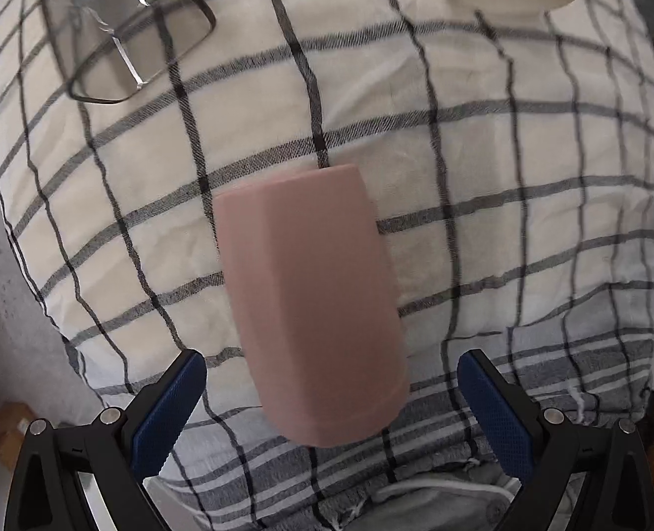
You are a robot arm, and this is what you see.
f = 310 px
[request] Of point (167,285) and point (284,497), is the latter farther from the camera? Answer yes or no.
[reply] yes
[request] distance from point (294,497) to point (167,285), in inches? No need to be exact.
[reply] 7 inches
[request] Tell me the distance between point (284,497) and point (198,38). Give it in inches. No need to be exact.
[reply] 12 inches
[request] How far is point (145,220) located from point (229,83), in inches? No need to be exact.
[reply] 3 inches
[request] please estimate depth for point (229,83)
Give it in inches. No need to be exact.
[reply] 5 inches
[request] checking depth order, point (294,497) or point (145,220) nearer the camera?
[reply] point (145,220)
[request] Is point (389,433) located more distant from the camera compared to point (198,38)? Answer yes or no.
[reply] yes
